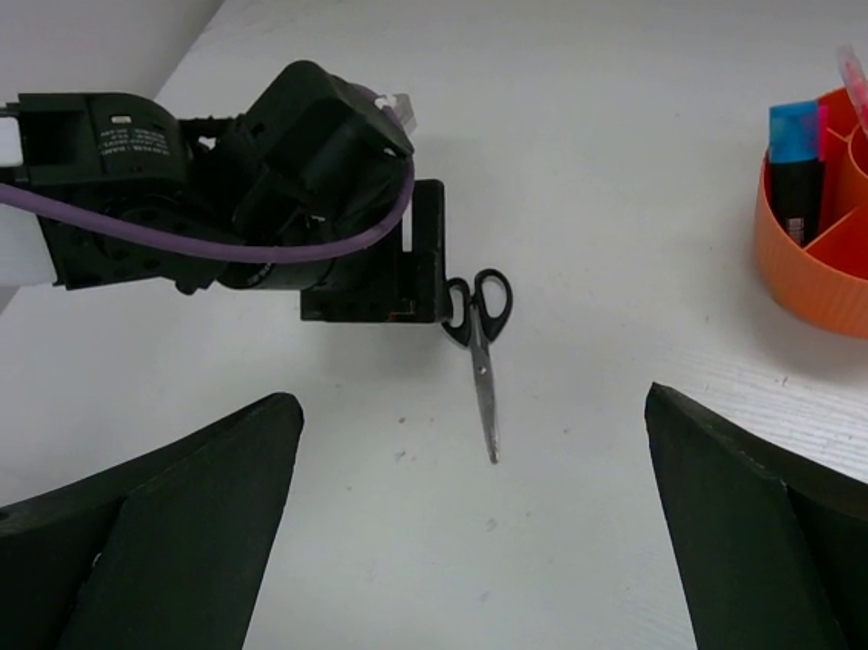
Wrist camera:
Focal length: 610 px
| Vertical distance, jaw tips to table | 28.2 cm |
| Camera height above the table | 41.7 cm |
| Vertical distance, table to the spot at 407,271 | 9.7 cm |
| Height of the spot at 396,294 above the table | 10.1 cm |
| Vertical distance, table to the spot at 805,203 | 8.2 cm |
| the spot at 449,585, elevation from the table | 0.0 cm |
